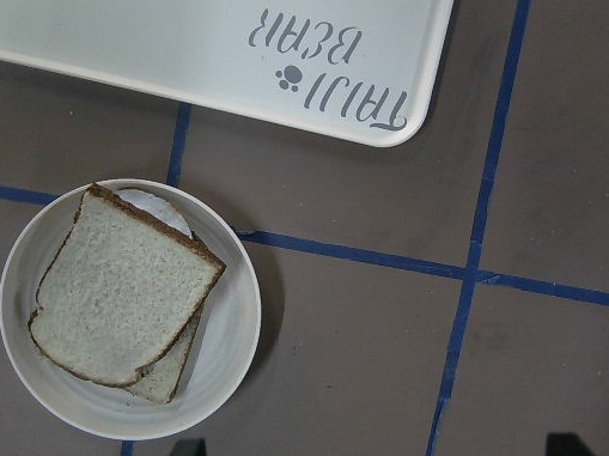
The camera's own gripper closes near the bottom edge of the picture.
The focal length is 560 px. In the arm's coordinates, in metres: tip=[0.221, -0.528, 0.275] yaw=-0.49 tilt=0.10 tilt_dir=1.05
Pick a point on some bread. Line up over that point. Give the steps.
Bread: at (126, 284)
Where the gripper would land: (346, 317)
Offset right in the picture ≈ -0.160 m
Offset up in the picture ≈ 0.032 m
Picture right, in the arm's axes = (cos(yaw), sin(yaw)) = (cos(-0.49), sin(-0.49)) = (0.882, -0.471)
Picture up, in the arm's axes = (-sin(yaw), cos(yaw)) = (0.471, 0.882)
Move = offset right × picture right + offset up × picture up = -0.160 × (0.882, -0.471) + 0.032 × (0.471, 0.882) = (-0.126, 0.104) m
New position = tip + move = (0.221, -0.528) + (-0.126, 0.104) = (0.095, -0.424) m
Length of the move = √((-0.126)² + 0.104²) = 0.163 m
Lined up before moving (within 0.02 m)? 0.163 ≥ 0.02, so no
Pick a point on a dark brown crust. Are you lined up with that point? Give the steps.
Dark brown crust: at (198, 247)
Where the gripper would land: (346, 317)
Offset right in the picture ≈ -0.107 m
Offset up in the picture ≈ 0.058 m
Picture right, in the arm's axes = (cos(yaw), sin(yaw)) = (cos(-0.49), sin(-0.49)) = (0.882, -0.471)
Picture up, in the arm's axes = (-sin(yaw), cos(yaw)) = (0.471, 0.882)
Move = offset right × picture right + offset up × picture up = -0.107 × (0.882, -0.471) + 0.058 × (0.471, 0.882) = (-0.067, 0.102) m
New position = tip + move = (0.221, -0.528) + (-0.067, 0.102) = (0.154, -0.426) m
Length of the move = √((-0.067)² + 0.102²) = 0.122 m
Lined up (within 0.02 m)? 0.122 ≥ 0.02, so no
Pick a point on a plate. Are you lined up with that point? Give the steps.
Plate: at (107, 412)
Where the gripper would land: (346, 317)
Offset right in the picture ≈ -0.191 m
Offset up in the picture ≈ -0.070 m
Picture right, in the arm's axes = (cos(yaw), sin(yaw)) = (cos(-0.49), sin(-0.49)) = (0.882, -0.471)
Picture up, in the arm's axes = (-sin(yaw), cos(yaw)) = (0.471, 0.882)
Move = offset right × picture right + offset up × picture up = -0.191 × (0.882, -0.471) + (-0.070) × (0.471, 0.882) = (-0.201, 0.028) m
New position = tip + move = (0.221, -0.528) + (-0.201, 0.028) = (0.020, -0.500) m
Length of the move = √((-0.201)² + 0.028²) = 0.203 m
Lined up (within 0.02 m)? 0.203 ≥ 0.02, so no
